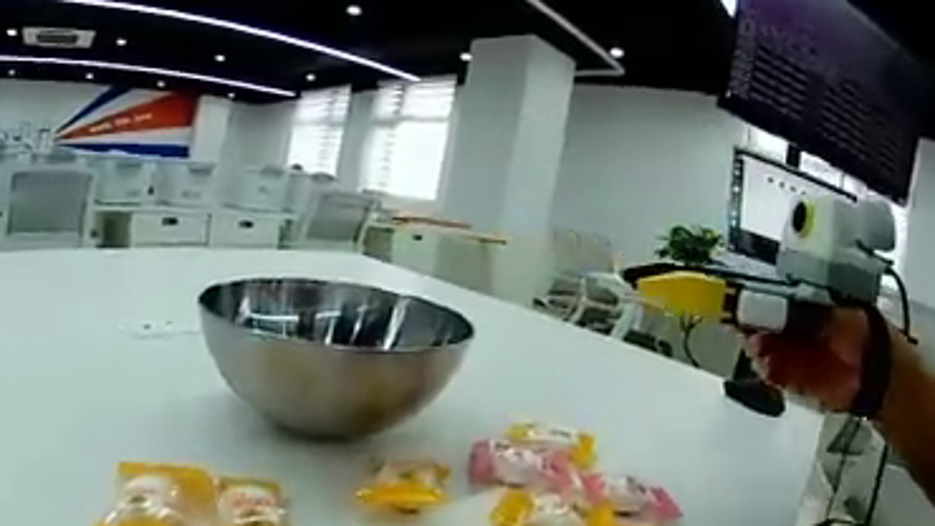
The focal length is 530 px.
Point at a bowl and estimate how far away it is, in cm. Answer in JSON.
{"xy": [339, 360], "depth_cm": 29.2}
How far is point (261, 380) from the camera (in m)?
0.31
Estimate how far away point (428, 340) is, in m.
0.43
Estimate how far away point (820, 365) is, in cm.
30.4
